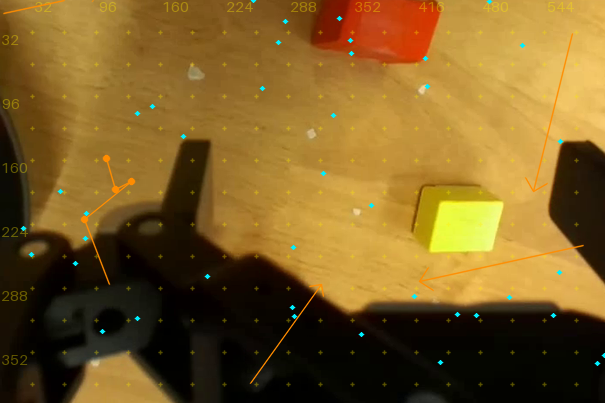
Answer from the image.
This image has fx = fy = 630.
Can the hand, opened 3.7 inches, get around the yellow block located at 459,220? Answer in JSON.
{"result": true}

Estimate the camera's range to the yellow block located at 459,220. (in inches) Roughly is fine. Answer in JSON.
{"result_in": 12}

